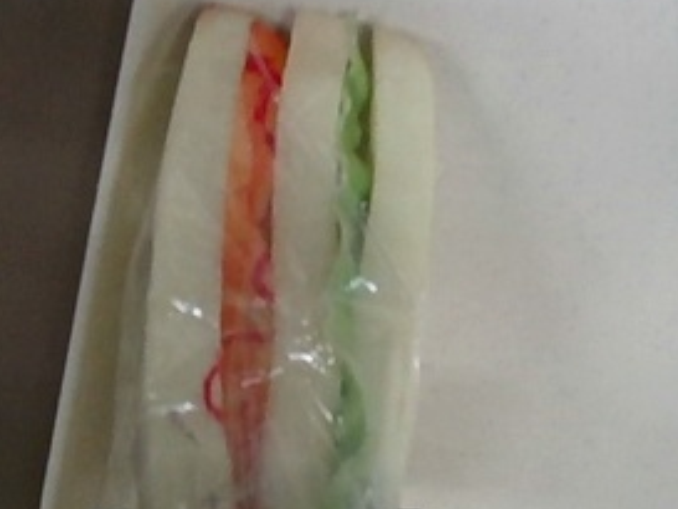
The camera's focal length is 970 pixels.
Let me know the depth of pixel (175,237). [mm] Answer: Roughly 160mm
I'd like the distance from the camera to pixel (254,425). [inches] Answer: Roughly 5.9in
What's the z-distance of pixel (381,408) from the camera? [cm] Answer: Roughly 15.2cm
